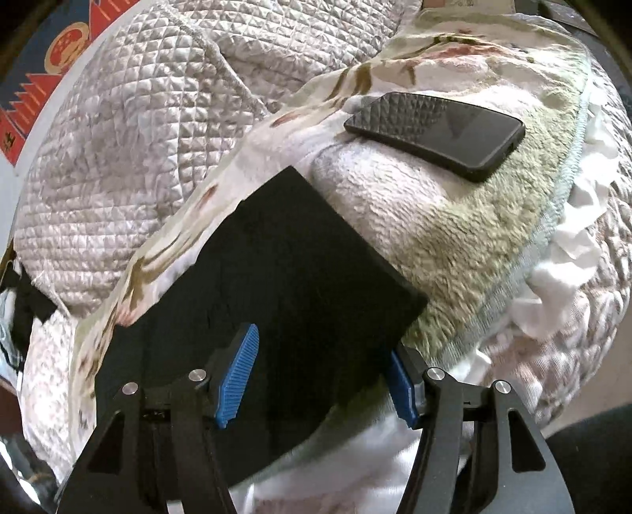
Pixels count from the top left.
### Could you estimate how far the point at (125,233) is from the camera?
43.2 centimetres

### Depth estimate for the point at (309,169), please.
20.3 centimetres

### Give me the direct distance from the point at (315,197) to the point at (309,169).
6.6 centimetres

